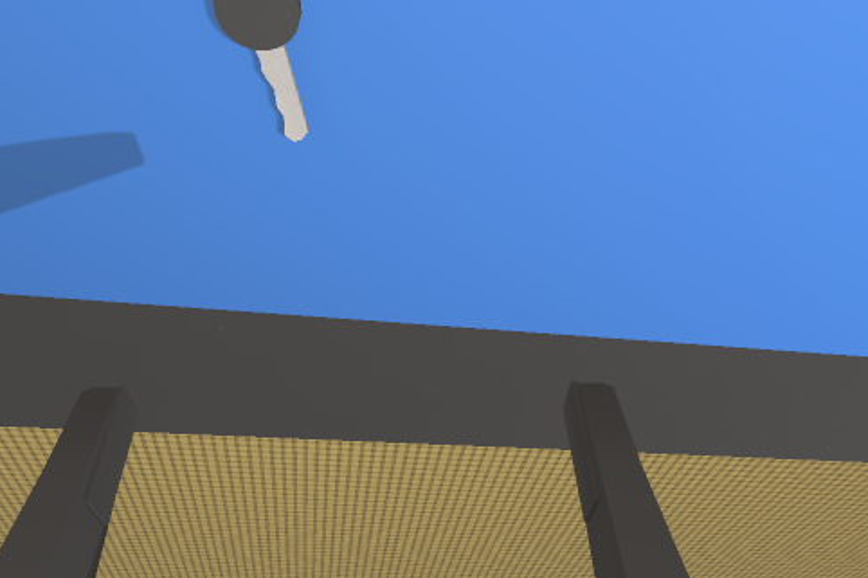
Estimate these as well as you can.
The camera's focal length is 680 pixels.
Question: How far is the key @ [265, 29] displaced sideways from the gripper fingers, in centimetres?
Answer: 2.9cm left or so.

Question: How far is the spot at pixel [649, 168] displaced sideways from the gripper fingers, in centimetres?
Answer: 9.8cm right or so.

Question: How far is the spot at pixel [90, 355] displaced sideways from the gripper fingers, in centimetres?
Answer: 13.3cm left or so.

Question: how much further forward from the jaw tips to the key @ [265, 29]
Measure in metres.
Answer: 0.117m along the approach axis.

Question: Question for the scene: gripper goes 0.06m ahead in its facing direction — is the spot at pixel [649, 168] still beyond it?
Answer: yes

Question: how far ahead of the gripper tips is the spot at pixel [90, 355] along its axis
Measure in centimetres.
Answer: 11.5cm more.

